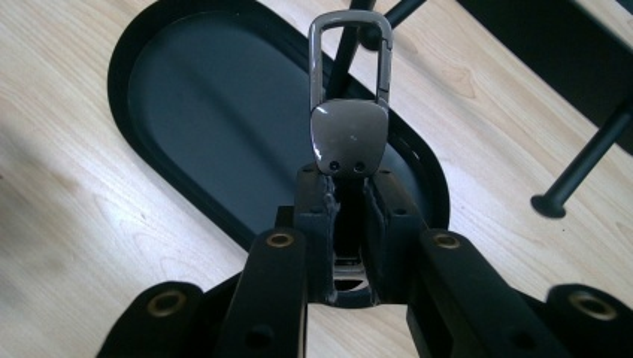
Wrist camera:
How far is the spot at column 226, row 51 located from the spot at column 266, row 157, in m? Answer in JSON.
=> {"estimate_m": 0.098}
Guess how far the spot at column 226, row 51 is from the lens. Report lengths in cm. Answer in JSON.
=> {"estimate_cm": 27.7}
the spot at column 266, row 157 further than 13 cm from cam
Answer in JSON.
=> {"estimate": true}
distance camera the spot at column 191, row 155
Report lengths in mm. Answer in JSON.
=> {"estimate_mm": 268}
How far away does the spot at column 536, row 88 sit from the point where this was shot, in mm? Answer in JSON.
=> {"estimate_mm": 300}
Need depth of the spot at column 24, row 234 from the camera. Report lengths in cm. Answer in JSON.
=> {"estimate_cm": 25.5}
